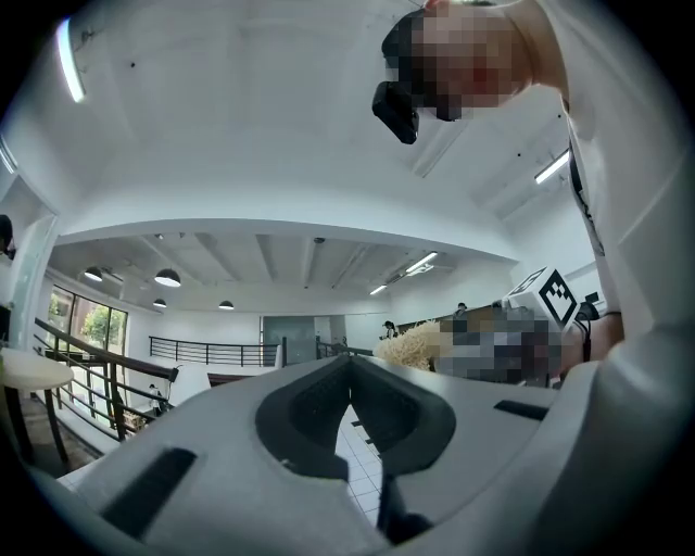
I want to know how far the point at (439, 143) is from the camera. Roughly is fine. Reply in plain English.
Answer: The point at (439, 143) has a depth from the camera of 167 cm.
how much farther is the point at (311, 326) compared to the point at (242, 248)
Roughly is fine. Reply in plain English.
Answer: The camera's distance to the point at (311, 326) is greater than its distance to the point at (242, 248) by 212 cm.
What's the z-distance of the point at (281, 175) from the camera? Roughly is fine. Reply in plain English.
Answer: Measured from the camera, the point at (281, 175) is 144 cm away.
